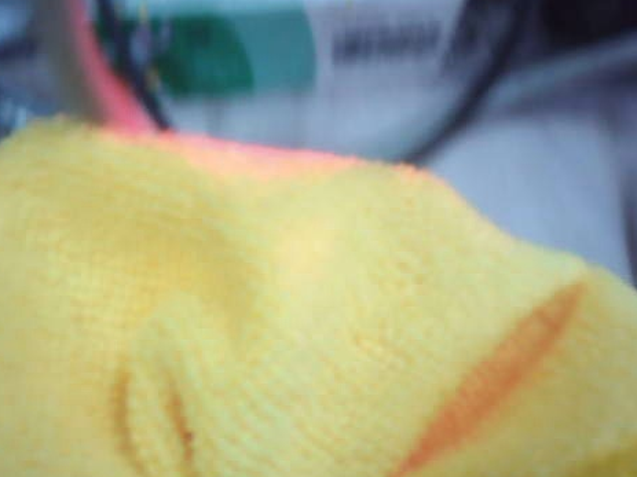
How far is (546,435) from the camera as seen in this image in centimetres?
8.3

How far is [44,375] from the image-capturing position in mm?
83

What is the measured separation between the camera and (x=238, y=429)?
3.12 inches

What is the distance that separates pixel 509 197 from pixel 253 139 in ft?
0.20

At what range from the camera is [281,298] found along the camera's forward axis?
86 mm

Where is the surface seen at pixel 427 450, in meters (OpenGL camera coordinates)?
(0.015, -0.030, -0.087)

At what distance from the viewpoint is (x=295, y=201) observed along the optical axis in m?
0.09

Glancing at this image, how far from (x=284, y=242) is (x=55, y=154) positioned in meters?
0.04

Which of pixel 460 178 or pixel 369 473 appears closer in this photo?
pixel 369 473

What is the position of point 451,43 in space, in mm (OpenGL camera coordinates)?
(33, 48, -156)

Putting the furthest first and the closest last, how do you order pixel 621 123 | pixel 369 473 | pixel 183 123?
1. pixel 621 123
2. pixel 183 123
3. pixel 369 473

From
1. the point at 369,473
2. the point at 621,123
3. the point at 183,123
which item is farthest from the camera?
the point at 621,123

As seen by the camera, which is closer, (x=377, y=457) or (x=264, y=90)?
(x=377, y=457)

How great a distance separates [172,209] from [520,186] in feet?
0.29

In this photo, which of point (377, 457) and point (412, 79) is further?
point (412, 79)

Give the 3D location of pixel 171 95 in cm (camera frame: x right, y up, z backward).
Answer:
(-3.3, 3.2, -13.9)

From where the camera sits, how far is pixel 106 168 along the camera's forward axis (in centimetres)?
9.1

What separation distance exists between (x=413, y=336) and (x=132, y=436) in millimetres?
41

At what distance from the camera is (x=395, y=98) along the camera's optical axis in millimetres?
150

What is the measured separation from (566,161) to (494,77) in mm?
26

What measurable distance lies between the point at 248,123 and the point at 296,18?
0.03m

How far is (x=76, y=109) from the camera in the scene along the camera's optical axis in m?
0.10

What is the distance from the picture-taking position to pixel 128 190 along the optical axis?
9.1cm
